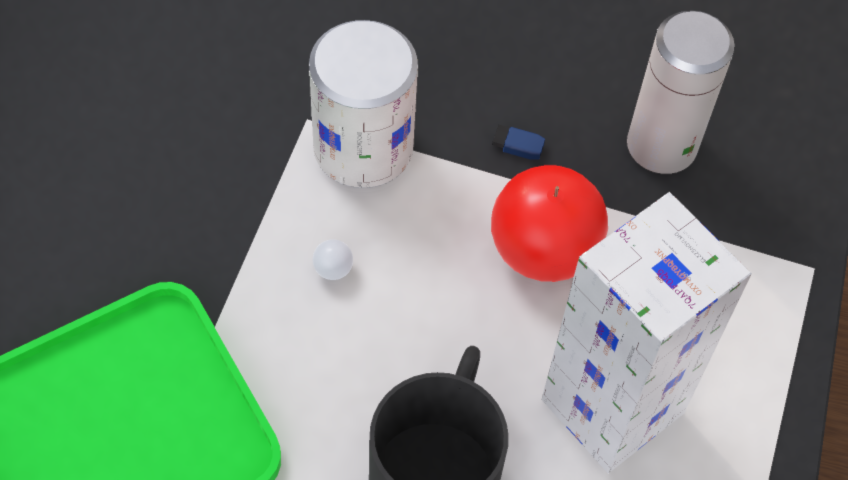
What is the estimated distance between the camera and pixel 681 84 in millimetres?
1000

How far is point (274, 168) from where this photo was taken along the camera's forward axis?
1091 mm

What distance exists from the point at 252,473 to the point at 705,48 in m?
0.41

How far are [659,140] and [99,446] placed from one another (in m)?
0.44

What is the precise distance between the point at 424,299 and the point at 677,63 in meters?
0.24

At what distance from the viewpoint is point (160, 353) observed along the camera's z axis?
1009 millimetres

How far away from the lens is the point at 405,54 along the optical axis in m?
1.01

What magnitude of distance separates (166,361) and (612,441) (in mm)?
305

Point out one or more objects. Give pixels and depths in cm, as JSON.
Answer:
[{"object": "box", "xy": [640, 329], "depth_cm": 81.9}]

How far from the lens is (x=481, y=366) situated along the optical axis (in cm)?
101.6

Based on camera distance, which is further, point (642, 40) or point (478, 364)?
point (642, 40)

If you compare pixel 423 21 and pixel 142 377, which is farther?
pixel 423 21

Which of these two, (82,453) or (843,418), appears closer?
(82,453)

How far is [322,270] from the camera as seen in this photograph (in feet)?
3.37

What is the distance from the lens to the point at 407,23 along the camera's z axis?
116.2cm

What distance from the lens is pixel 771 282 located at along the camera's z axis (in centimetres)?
105.8

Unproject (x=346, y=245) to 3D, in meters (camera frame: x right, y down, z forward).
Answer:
(-0.054, 0.004, 1.034)

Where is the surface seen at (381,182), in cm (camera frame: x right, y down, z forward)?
(-3.1, -4.2, 107.7)
